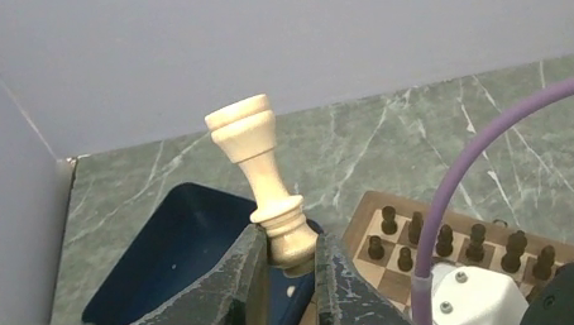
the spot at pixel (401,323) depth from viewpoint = 8.3 centimeters
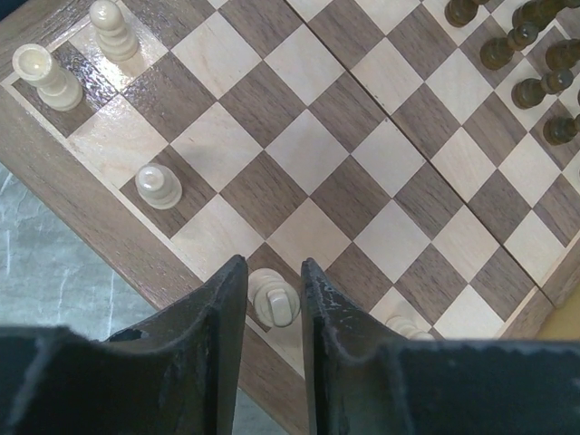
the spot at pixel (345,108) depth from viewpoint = 19.3 centimeters
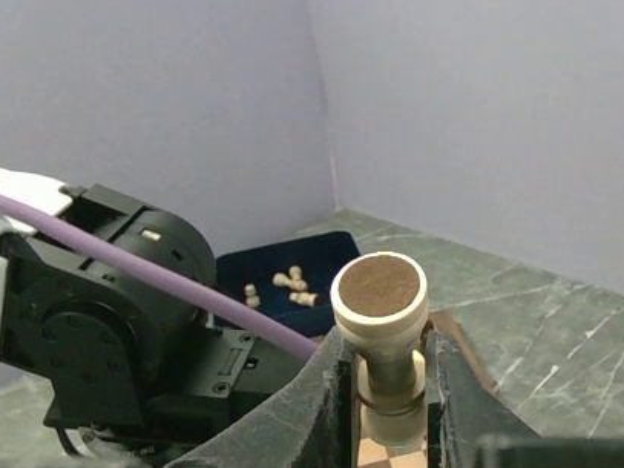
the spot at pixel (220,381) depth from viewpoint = 29.4 centimeters
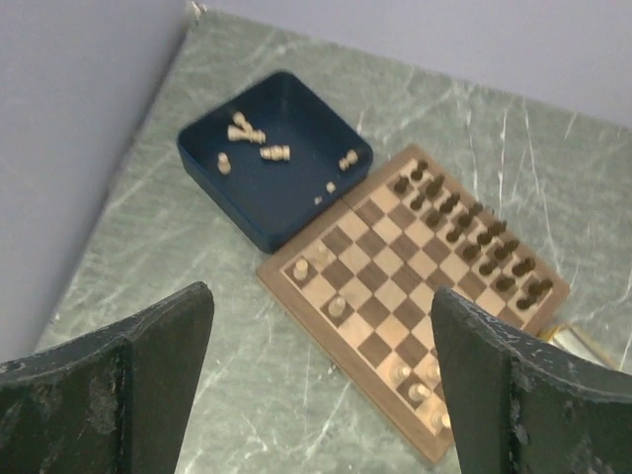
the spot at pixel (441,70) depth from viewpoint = 68.0 centimeters
